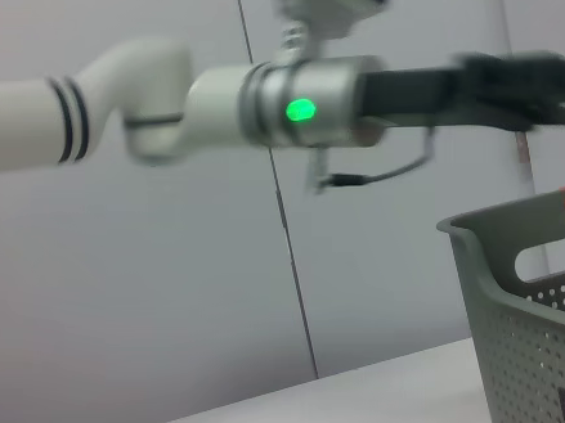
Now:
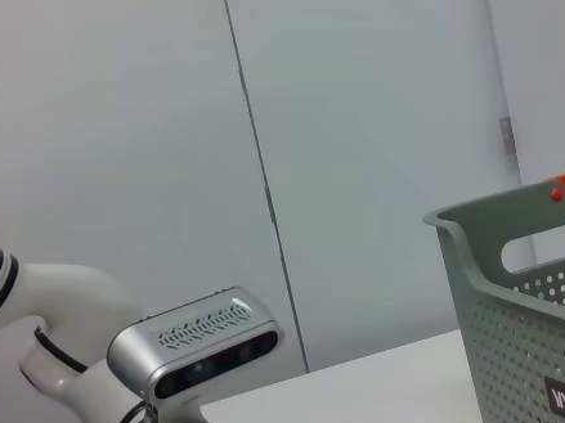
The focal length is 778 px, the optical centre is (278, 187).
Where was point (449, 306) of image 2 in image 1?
[461, 314]
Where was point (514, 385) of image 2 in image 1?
[527, 395]
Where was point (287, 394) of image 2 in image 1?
[296, 400]
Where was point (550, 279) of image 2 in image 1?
[564, 289]
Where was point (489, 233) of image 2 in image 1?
[503, 241]
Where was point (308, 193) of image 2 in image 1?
[320, 198]
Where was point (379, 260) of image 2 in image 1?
[390, 267]
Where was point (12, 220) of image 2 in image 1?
[24, 221]
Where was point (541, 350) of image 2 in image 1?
[555, 360]
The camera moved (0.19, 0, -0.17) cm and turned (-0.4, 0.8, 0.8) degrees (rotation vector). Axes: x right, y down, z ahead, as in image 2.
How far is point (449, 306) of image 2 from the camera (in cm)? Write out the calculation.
Same point in image 1: (461, 314)
Lens distortion: small
With the camera's turn undone = (461, 314) rotated by (0.4, -0.8, -0.8) degrees = (451, 306)
Disparity in x = 451 - 449 = 2 px, too small to triangulate
Depth ≈ 95.7 cm
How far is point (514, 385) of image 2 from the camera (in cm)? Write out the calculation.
Same point in image 1: (527, 395)
Lens distortion: small
With the camera's turn undone = (527, 395) rotated by (0.4, -0.8, -0.8) degrees = (517, 385)
Disparity in x = 517 - 514 = 3 px, too small to triangulate
Depth ≈ 49.3 cm
